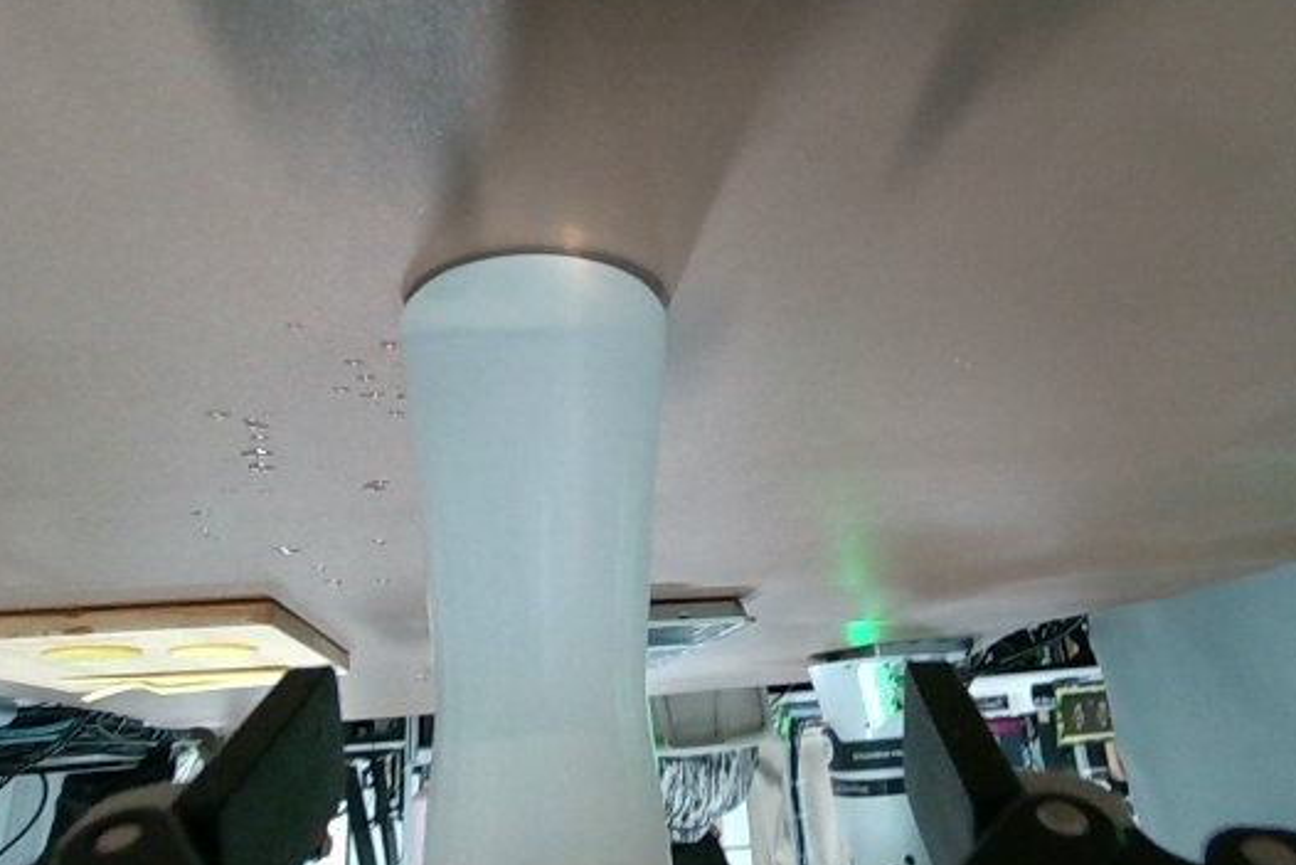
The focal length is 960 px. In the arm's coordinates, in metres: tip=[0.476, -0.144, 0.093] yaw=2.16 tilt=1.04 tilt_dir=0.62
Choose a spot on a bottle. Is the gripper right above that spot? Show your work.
Bottle: at (535, 545)
Where the gripper would land: (606, 176)
Error right in the picture: about -0.021 m
Error up in the picture: about -0.046 m
Picture right, in the arm's axes = (cos(yaw), sin(yaw)) = (cos(2.16), sin(2.16)) = (-0.556, 0.831)
Picture up, in the arm's axes = (-sin(yaw), cos(yaw)) = (-0.831, -0.556)
Move = error right * picture right + error up * picture up = -0.021 * (-0.556, 0.831) + (-0.046) * (-0.831, -0.556) = (0.050, 0.008) m
New position = tip + move = (0.476, -0.144) + (0.050, 0.008) = (0.526, -0.136) m
Length of the move = sqrt(0.050^2 + 0.008^2) = 0.051 m
Lined up (within 0.02 m)? 0.051 >= 0.02, so no
